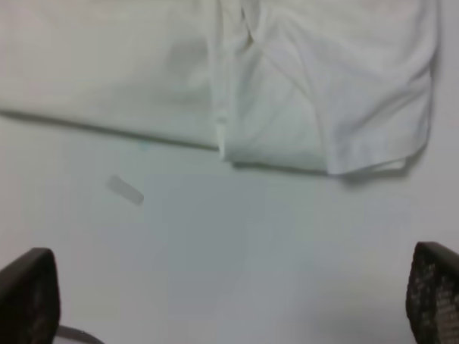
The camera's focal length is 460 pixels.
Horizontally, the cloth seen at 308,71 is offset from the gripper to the right.
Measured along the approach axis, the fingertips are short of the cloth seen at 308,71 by 23.3 centimeters.
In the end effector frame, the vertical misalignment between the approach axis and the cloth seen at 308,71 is 0.5 centimeters up.
